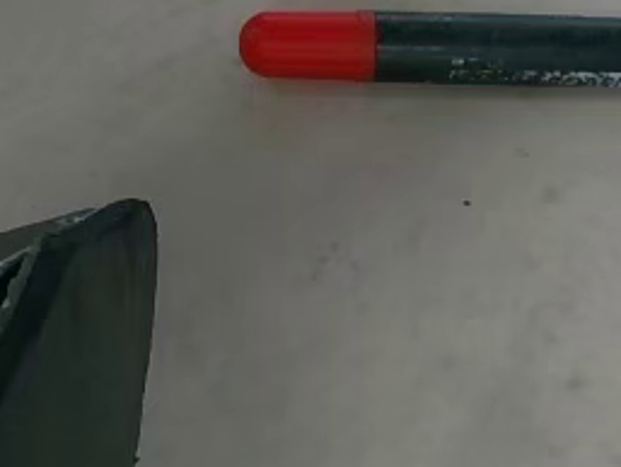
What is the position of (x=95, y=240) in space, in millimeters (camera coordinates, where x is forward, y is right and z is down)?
(86, -19, 0)

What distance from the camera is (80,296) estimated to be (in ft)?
0.267

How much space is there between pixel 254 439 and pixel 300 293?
0.098 feet

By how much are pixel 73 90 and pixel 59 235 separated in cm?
13.9

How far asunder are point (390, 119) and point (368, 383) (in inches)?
2.38

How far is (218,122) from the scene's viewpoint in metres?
0.211

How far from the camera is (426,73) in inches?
8.47

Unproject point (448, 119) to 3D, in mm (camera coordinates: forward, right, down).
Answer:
(214, 31, -26)

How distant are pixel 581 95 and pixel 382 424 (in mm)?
91

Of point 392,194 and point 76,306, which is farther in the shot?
point 392,194

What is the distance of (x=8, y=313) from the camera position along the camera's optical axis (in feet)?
0.238

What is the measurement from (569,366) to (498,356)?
0.047ft

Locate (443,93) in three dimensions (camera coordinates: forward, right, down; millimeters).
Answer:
(218, 31, -33)

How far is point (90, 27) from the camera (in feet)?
0.726

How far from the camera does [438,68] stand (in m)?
0.214

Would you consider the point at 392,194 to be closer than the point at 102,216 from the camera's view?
No

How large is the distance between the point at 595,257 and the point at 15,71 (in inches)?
5.29

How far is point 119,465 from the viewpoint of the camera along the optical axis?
0.091 m

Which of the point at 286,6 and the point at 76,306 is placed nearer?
the point at 76,306

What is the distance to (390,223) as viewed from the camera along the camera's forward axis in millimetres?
202

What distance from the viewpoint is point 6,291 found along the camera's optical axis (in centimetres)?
7.5
